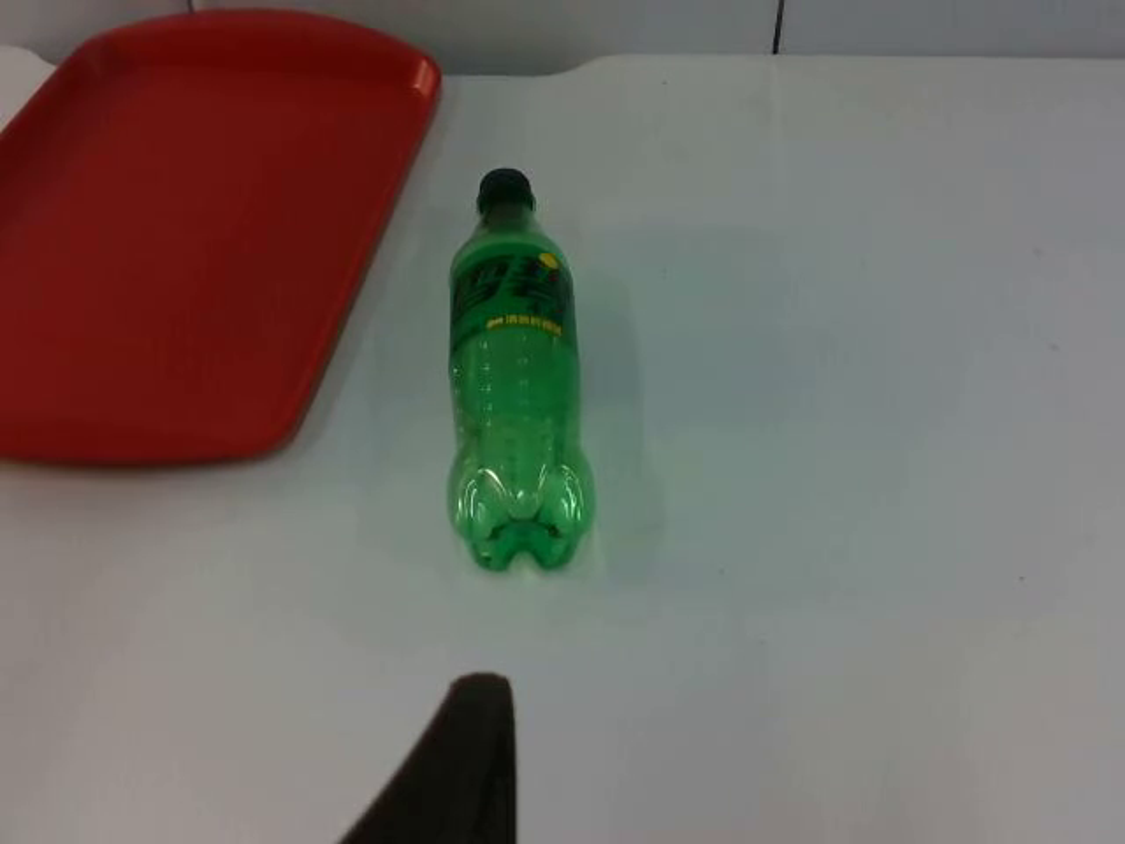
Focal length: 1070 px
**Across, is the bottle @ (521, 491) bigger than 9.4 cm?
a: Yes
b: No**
b: No

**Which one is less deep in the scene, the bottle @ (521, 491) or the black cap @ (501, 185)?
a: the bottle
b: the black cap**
a: the bottle

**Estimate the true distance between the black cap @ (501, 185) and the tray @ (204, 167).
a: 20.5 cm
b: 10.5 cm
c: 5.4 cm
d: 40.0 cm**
a: 20.5 cm

